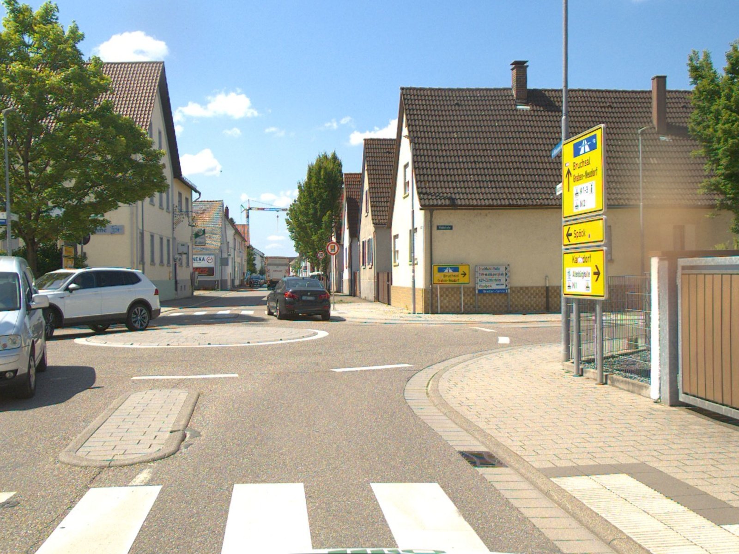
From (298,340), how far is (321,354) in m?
2.65

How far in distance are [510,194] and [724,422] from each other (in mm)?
21169

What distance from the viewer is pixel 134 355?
1389cm

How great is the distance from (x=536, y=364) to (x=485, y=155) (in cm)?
1865

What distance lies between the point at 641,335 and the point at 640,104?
83.6 ft

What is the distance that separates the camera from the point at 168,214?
48508mm

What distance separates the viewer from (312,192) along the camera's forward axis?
55.3 m

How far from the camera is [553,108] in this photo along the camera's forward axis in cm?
3156

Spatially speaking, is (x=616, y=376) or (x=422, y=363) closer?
(x=616, y=376)

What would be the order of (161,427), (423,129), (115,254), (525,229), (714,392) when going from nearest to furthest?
(161,427) < (714,392) < (525,229) < (423,129) < (115,254)

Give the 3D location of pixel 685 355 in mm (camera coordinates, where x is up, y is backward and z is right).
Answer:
(-834, -8453, 3529)

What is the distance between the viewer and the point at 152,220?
143 ft

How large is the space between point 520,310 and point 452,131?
24.6 feet

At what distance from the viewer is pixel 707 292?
7.97 metres

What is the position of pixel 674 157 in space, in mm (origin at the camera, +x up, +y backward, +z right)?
(4632, -30584, 12362)

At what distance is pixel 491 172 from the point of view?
95.2ft

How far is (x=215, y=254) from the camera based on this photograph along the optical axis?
77449 millimetres

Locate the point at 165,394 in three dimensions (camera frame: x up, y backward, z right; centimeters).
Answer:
(-139, -916, -252)

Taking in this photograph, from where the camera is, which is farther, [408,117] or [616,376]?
[408,117]

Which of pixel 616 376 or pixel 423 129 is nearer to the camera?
pixel 616 376

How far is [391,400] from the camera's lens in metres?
9.09

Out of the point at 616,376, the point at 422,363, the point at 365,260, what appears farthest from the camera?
the point at 365,260

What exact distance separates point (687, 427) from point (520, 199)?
2147 centimetres
